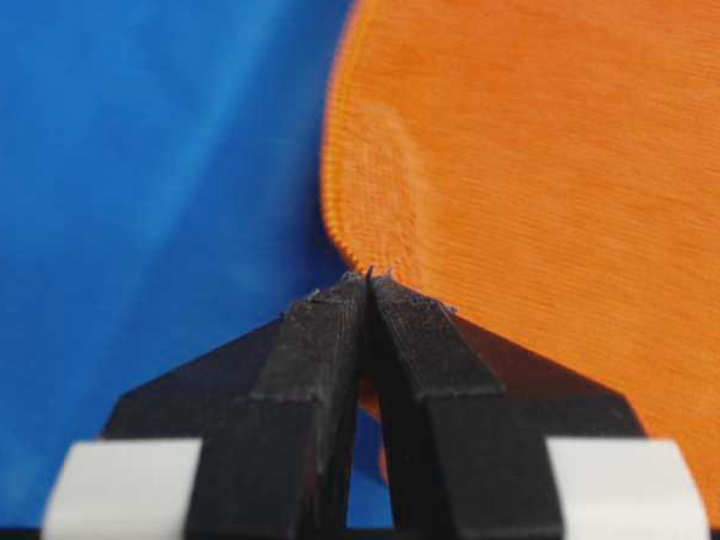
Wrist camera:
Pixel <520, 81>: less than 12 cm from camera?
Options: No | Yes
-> No
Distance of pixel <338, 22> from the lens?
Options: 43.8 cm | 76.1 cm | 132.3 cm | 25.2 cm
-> 25.2 cm
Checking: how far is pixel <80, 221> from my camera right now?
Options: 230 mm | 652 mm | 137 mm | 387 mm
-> 230 mm
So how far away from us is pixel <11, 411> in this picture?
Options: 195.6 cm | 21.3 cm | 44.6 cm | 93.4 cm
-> 21.3 cm
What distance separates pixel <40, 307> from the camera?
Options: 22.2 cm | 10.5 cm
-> 22.2 cm
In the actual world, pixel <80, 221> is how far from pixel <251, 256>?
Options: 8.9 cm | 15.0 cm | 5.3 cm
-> 5.3 cm
